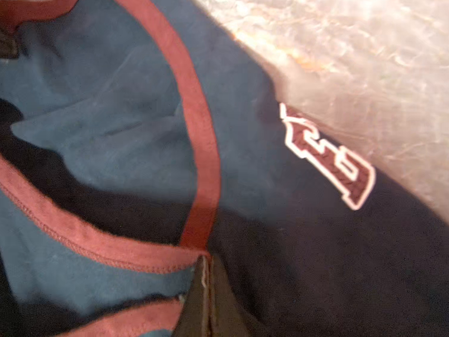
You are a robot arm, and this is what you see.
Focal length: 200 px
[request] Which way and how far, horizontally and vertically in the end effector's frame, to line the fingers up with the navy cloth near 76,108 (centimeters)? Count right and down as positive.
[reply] [-8.6, -5.1]
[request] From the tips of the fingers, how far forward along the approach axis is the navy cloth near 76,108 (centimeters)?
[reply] 7.4
